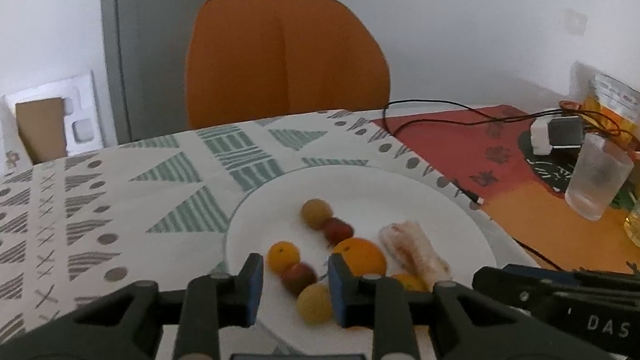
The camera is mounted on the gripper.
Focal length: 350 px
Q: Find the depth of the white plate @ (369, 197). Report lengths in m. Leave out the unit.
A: 0.319
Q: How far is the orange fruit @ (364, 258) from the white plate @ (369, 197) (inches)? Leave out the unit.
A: 3.9
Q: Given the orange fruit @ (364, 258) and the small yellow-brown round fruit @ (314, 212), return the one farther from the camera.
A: small yellow-brown round fruit
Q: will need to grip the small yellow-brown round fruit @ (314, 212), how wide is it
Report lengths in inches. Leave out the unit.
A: 0.9
